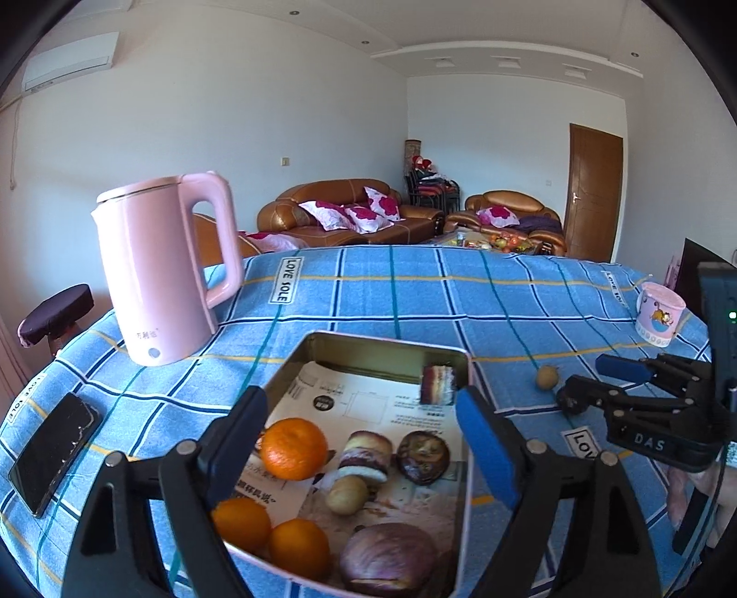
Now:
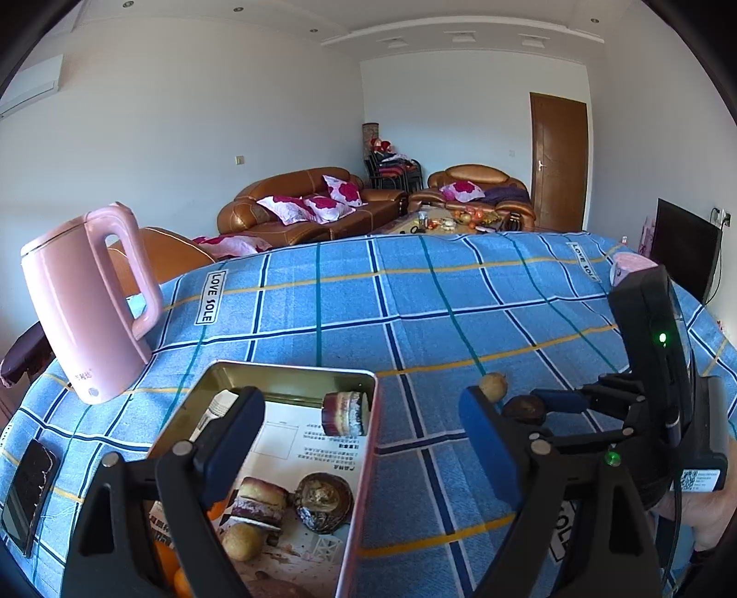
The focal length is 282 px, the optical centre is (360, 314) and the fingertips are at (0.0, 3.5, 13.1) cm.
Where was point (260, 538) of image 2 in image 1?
[367, 491]
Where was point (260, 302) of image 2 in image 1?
[338, 290]
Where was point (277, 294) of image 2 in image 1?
[354, 285]
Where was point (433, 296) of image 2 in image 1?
[493, 302]
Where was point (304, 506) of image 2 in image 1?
[410, 458]
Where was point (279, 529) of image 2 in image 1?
[386, 479]
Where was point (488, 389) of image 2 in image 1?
[545, 377]
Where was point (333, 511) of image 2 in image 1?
[438, 461]
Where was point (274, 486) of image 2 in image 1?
[385, 439]
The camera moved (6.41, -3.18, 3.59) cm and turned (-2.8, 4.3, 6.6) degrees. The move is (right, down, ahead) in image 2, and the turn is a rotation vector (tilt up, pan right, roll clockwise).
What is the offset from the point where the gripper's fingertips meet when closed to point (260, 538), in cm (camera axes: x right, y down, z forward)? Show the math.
Same point in image 1: (367, 491)
Lens distortion: too large to triangulate
Depth ~ 12.2 cm
Right of the camera ~ -6.0 cm
Down from the camera ~ 13.6 cm
From the fingertips = (right, down, depth) - fingertips = (-6.0, 13.6, 12.2) - (0.0, 3.5, 13.1) = (-6.0, 10.1, -0.9) cm
Between the fingers? no
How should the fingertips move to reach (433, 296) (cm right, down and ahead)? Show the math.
Same point in image 1: (493, 302)
Lens distortion: too large to triangulate
Depth ~ 33.9 cm
Right of the camera ~ 9.0 cm
Down from the camera ~ -2.3 cm
From the fingertips = (right, down, depth) - fingertips = (9.0, -2.3, 33.9) - (0.0, 3.5, 13.1) = (9.0, -5.8, 20.8) cm
Between the fingers? no
